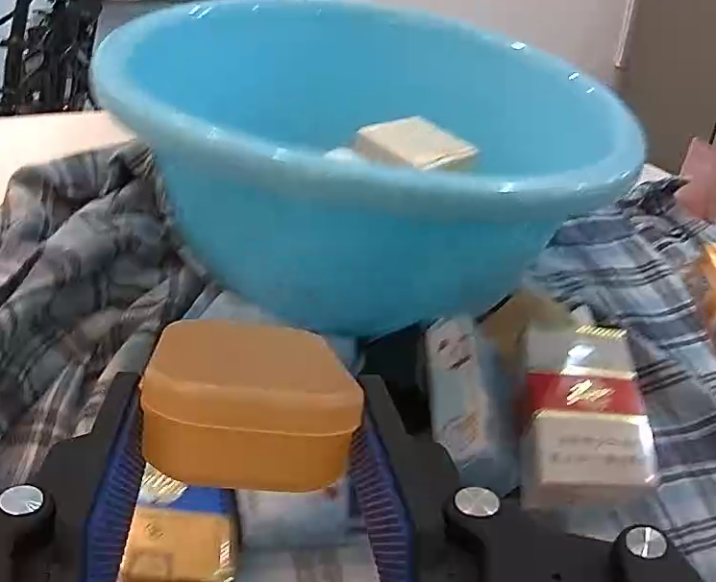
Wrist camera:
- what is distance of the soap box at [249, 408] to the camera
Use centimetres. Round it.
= 10
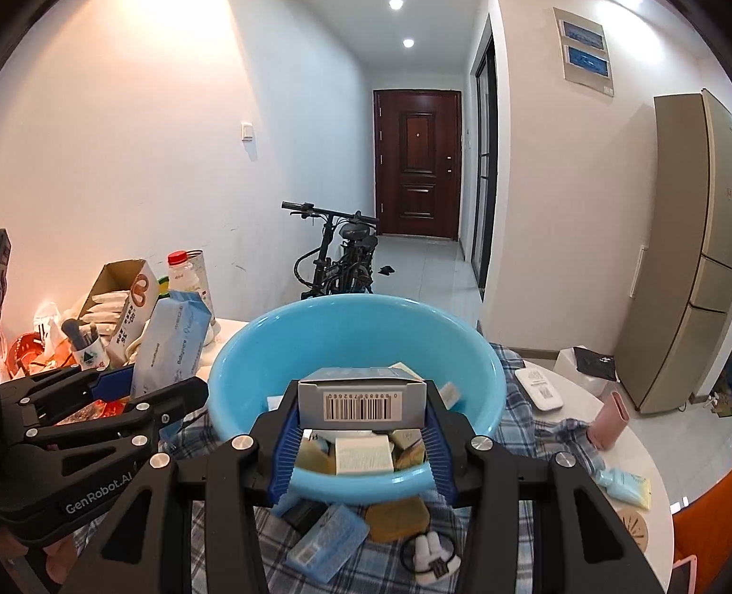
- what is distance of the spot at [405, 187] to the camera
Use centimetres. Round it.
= 379
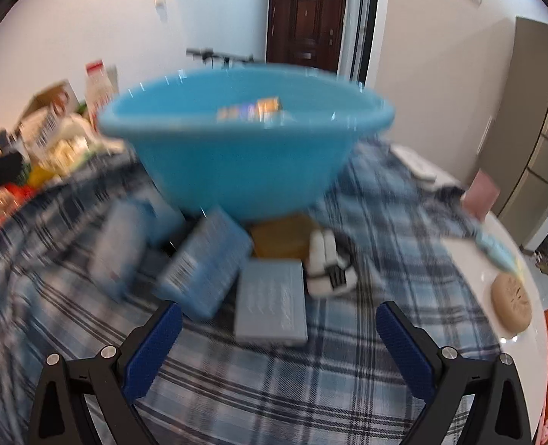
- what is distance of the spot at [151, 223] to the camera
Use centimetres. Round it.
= 19
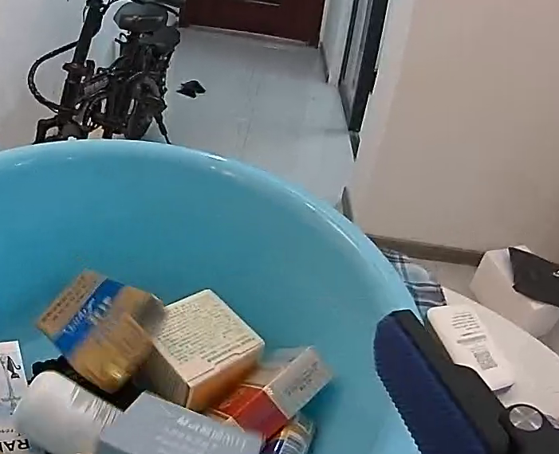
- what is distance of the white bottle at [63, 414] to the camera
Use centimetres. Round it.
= 21
